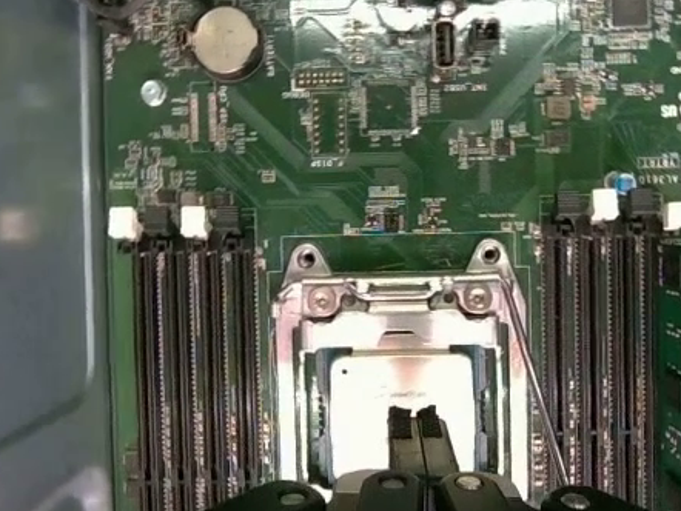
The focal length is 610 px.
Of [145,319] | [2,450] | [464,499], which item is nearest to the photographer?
[464,499]

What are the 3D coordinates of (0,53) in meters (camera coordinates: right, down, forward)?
(-0.082, -0.049, 0.151)

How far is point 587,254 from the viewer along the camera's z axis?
0.589 ft

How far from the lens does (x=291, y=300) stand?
0.622 ft

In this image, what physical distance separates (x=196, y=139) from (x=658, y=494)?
179mm

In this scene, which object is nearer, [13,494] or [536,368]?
[13,494]

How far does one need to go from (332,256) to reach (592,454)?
101 millimetres

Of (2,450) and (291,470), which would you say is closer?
(2,450)

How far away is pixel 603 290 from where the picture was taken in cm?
18.0

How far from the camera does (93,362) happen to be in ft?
0.63

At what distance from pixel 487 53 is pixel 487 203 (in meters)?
0.05

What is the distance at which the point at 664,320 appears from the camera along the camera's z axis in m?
0.17

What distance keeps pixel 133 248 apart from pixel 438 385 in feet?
0.32

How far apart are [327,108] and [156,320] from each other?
0.278 feet

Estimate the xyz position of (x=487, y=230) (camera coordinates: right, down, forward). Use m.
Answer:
(0.046, -0.008, 0.186)

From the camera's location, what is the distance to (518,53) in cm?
18.2

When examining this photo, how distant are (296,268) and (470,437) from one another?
0.07 metres

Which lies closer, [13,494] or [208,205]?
[13,494]

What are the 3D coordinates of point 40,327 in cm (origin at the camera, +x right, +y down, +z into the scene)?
(-7.9, 1.9, 16.7)

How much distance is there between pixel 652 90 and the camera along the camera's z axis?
179 mm

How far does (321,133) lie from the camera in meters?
0.19

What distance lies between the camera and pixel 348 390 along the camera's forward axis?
184 mm

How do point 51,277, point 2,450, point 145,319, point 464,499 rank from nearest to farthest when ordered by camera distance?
point 464,499
point 2,450
point 51,277
point 145,319
